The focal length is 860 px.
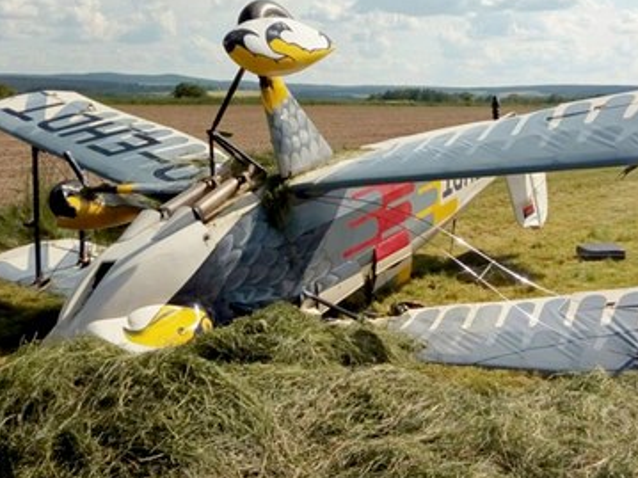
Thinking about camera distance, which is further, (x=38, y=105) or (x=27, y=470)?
(x=38, y=105)

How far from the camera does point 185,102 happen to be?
62.1m

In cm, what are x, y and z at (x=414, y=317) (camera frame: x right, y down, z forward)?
(80, 65, 710)

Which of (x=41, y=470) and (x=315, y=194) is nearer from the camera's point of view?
(x=41, y=470)

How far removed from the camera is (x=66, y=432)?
3.82m

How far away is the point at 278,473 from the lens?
12.1 ft

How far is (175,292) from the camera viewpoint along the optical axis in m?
6.05

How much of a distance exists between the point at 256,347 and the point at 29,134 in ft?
18.7

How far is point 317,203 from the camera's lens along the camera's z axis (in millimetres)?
7209

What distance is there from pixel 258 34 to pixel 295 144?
4.23 ft

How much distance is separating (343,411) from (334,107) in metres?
65.2

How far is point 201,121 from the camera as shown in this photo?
42.9 m

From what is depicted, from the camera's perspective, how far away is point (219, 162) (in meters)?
9.00

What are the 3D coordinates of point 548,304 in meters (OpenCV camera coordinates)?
(1.92, 0.55, 7.10)

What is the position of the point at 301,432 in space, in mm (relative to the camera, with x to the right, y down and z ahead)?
(-79, 883, 3938)

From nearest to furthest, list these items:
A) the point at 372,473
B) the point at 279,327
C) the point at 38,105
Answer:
the point at 372,473 → the point at 279,327 → the point at 38,105

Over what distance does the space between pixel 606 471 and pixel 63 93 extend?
905 cm

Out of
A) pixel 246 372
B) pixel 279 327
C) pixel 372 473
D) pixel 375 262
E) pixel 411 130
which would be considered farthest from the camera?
pixel 411 130

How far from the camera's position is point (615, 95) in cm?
680

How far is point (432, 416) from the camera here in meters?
4.09

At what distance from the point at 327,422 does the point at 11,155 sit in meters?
25.4

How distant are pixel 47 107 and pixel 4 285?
7.63ft

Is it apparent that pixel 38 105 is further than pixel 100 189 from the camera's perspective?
Yes
